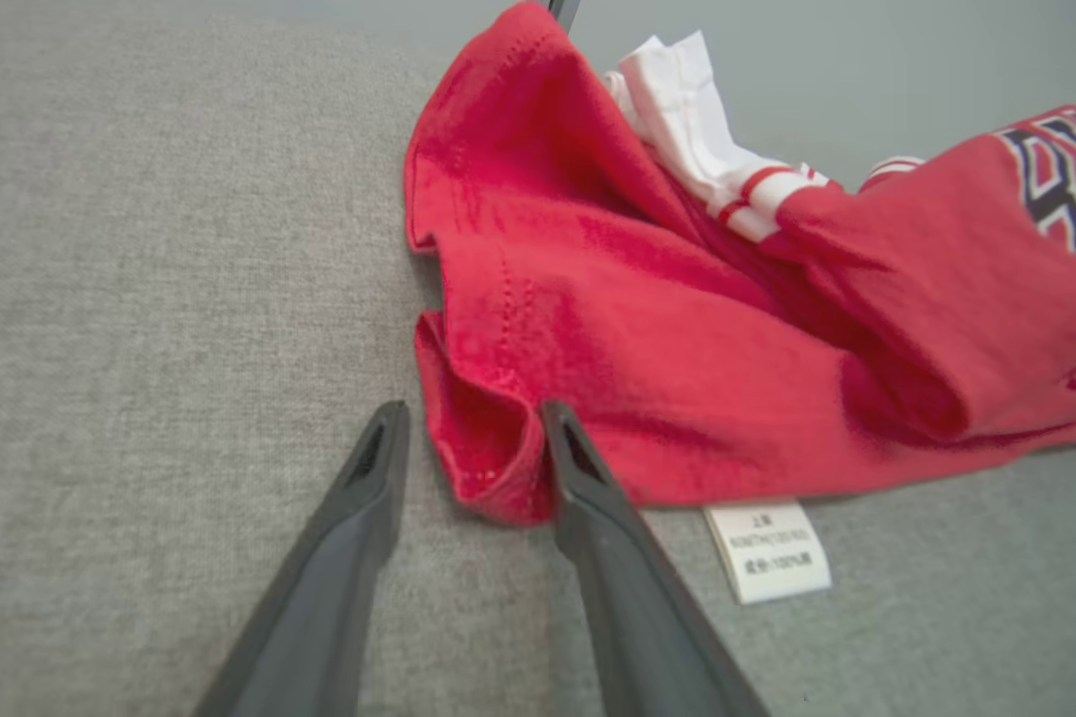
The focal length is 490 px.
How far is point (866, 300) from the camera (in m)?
0.119
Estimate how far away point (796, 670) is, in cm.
9.4
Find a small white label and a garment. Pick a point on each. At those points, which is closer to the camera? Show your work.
Small white label: pixel (766, 536), depth ≈ 10.9 cm
Garment: pixel (855, 350), depth ≈ 13.0 cm
Comparison: 10.9 < 13.0
Closer: small white label
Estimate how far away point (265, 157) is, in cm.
14.2
